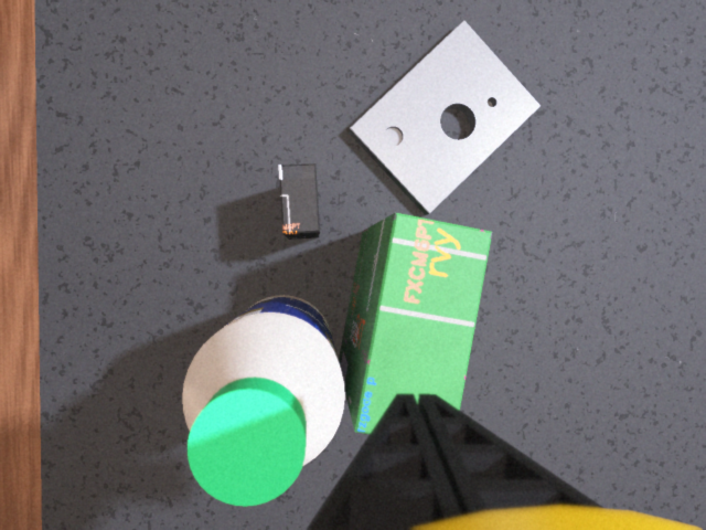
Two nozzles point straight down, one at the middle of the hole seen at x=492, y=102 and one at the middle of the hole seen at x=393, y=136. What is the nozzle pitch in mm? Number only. 60
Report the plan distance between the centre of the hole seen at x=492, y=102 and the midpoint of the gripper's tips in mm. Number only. 149
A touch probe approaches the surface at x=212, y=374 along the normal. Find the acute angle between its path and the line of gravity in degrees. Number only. 63
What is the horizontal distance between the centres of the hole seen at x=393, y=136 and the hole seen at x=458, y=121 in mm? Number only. 38
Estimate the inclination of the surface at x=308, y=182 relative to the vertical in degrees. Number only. 90
